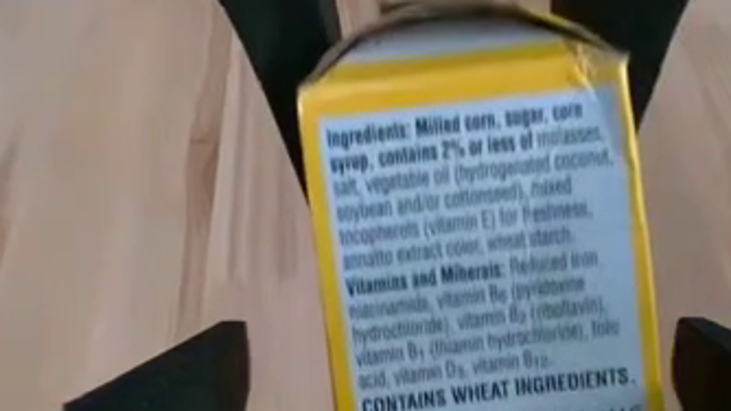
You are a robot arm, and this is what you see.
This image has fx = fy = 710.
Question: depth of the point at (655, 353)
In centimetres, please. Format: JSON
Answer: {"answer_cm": 8.6}

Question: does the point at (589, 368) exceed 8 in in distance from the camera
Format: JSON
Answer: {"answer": false}

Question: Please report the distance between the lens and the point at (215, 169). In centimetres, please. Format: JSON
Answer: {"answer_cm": 34.6}

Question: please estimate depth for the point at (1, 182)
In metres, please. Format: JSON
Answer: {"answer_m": 0.353}

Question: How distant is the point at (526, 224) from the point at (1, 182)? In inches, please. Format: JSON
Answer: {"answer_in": 13.1}

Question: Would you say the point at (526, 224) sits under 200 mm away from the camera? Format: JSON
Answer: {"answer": true}

